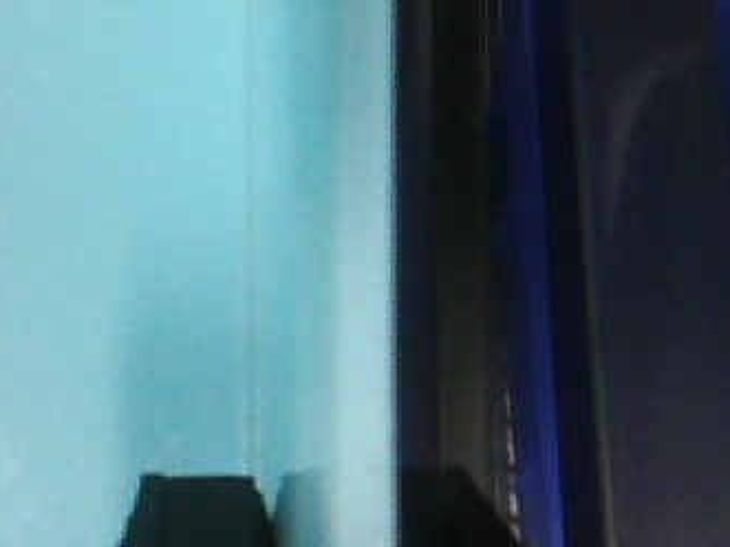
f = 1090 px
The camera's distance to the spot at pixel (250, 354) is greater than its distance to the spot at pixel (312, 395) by 0.09m.
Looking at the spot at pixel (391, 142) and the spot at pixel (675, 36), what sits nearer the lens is the spot at pixel (391, 142).
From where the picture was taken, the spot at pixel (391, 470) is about 0.09m away.
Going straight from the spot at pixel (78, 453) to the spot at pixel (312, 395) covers 0.10m.
